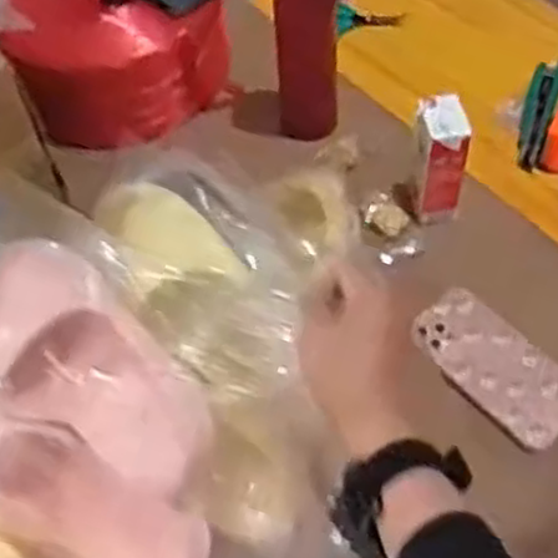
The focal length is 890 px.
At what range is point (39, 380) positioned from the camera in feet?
2.019

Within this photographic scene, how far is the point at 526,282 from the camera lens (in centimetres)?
99.7

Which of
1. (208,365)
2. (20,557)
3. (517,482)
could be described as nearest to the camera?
(208,365)

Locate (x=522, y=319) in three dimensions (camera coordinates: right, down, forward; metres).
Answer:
(0.269, 0.043, 0.986)

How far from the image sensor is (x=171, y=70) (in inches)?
36.01

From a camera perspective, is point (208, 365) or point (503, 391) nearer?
point (208, 365)

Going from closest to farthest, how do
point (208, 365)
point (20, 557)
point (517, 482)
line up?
point (208, 365) → point (20, 557) → point (517, 482)

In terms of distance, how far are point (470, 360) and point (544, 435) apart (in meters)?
0.090

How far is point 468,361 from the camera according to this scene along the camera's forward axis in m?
0.796

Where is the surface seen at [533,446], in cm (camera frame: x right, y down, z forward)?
(21.2, 13.8, 75.1)

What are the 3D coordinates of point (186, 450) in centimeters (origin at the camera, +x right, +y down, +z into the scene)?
(-6.0, 10.9, 58.3)

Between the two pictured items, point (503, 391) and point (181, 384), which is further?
point (503, 391)

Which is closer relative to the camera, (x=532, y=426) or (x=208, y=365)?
(x=208, y=365)

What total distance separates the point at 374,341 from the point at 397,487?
3.71 inches

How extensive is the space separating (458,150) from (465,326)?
0.162 meters

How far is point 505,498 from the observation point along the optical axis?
2.446 ft

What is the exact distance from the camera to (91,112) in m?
0.917

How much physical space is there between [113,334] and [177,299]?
1.90 inches

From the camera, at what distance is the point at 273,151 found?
3.427 feet

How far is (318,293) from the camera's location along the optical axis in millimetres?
571

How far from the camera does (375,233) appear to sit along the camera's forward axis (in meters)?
0.884

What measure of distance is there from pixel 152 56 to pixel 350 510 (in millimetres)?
564

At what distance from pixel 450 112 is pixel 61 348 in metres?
0.408
